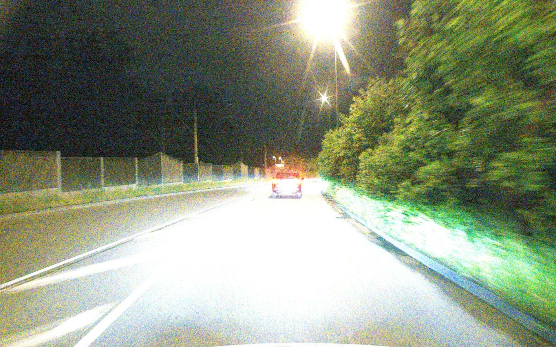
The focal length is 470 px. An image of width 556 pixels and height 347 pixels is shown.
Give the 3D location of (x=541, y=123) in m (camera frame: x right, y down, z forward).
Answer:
(3.23, -0.56, 5.84)

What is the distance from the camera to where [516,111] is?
15.8ft

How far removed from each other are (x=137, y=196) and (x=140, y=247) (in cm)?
1725

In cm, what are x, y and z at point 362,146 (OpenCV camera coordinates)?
(324, -93, 1896)

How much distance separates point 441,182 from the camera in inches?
347

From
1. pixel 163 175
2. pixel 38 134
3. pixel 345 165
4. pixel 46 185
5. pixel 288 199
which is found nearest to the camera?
pixel 46 185

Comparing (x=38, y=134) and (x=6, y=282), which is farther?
(x=38, y=134)

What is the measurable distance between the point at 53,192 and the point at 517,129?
60.4 feet

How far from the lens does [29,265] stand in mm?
7722

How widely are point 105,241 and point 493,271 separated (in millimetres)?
8076

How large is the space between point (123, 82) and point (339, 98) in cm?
4685

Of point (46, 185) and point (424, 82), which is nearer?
point (424, 82)

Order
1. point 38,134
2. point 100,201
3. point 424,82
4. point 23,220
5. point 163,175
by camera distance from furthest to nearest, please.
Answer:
1. point 38,134
2. point 163,175
3. point 100,201
4. point 23,220
5. point 424,82

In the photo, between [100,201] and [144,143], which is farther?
[144,143]

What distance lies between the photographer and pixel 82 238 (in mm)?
11324

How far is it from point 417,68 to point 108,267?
23.7ft

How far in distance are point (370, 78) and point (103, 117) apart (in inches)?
2281

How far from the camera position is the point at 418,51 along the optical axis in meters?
10.3

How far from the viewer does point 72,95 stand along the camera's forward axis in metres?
74.0

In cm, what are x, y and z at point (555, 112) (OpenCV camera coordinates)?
(310, -63, 531)

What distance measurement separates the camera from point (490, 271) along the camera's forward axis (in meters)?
5.81

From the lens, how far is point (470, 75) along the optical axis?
19.2ft

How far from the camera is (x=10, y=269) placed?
7404 mm
